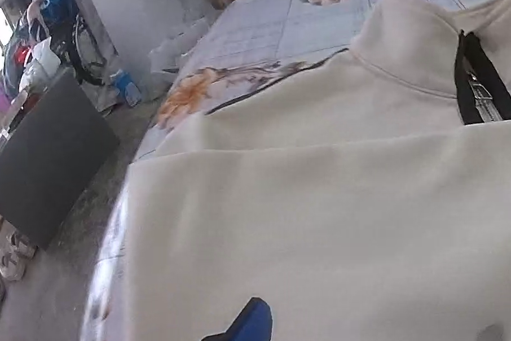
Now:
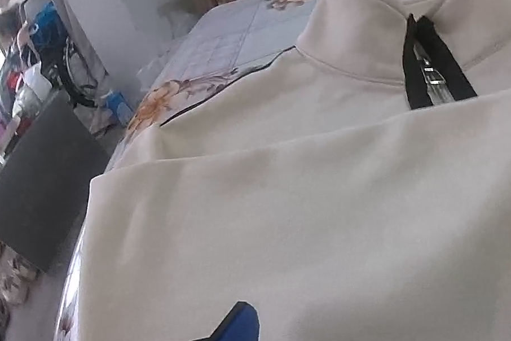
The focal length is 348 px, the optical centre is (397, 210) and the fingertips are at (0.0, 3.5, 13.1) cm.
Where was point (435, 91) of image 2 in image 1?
[482, 106]
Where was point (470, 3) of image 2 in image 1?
out of view
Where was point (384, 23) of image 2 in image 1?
[440, 38]
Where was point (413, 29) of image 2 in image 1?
[463, 44]
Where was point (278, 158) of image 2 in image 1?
[342, 158]
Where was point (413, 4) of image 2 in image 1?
[455, 17]
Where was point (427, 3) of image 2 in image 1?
[470, 17]
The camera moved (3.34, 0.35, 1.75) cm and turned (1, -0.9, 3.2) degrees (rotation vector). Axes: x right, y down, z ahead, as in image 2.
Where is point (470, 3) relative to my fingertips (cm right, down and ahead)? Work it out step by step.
In image 1: out of view, so can't triangulate
Estimated depth: about 20.2 cm
Right of the camera: about 4.9 cm
Down from the camera: about -14.0 cm
From the fingertips = (right, down, depth) - fingertips = (4.9, -14.0, 20.2) - (0.0, 3.5, 13.1) = (4.9, -17.5, 7.1) cm
Between the fingers? no
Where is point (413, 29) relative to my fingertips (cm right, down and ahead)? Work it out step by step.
In image 1: (463, 44)
Lens distortion: too large to triangulate
Estimated depth: about 21.1 cm
Right of the camera: about 1.1 cm
Down from the camera: about -12.2 cm
From the fingertips = (right, down, depth) - fingertips = (1.1, -12.2, 21.1) - (0.0, 3.5, 13.1) = (1.1, -15.7, 8.0) cm
Between the fingers? no
